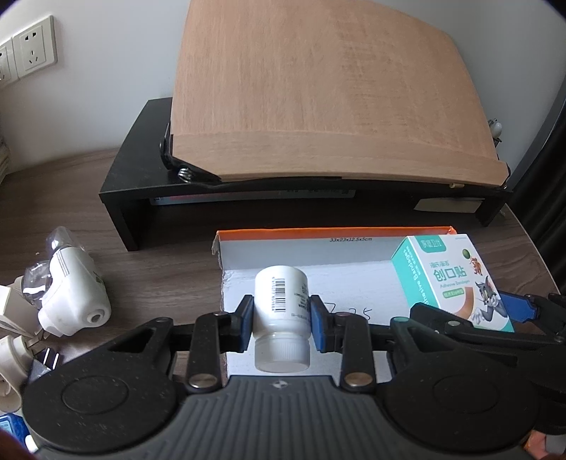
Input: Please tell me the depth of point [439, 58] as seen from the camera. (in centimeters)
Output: Close to 24.4 cm.
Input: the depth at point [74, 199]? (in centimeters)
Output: Its depth is about 25.7 cm.
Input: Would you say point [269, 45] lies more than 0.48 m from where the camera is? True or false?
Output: False
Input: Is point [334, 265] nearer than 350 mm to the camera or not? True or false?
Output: True
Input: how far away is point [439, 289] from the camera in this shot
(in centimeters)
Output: It's about 14.4 cm away.
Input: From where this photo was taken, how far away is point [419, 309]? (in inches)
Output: Close to 5.7 in.
